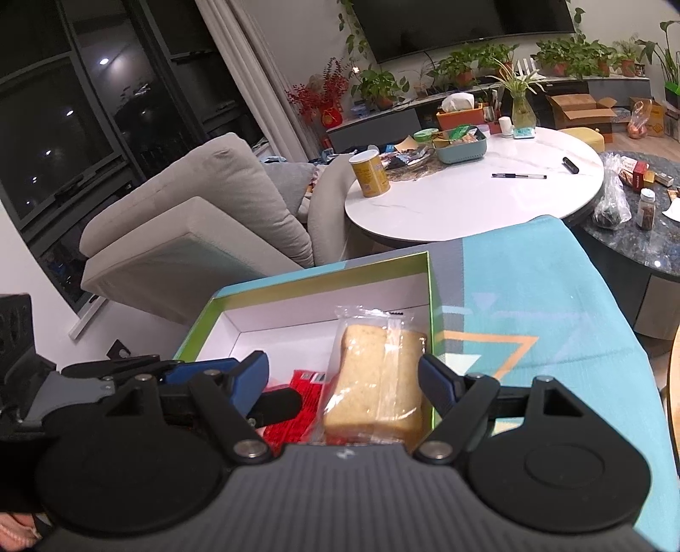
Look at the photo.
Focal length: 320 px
Estimate, in the real 3D scene, the distance from point (605, 356) to point (480, 307). Answer in a sentence.
It comes to 0.139 metres.
Estimate, in the real 3D scene, the distance from point (457, 411) to point (360, 207). Answer in a sentence.
It comes to 0.800 metres.
Estimate, in the real 3D scene, the distance from point (175, 49) to point (173, 351). Answer in a sentence.
It comes to 1.803 metres.
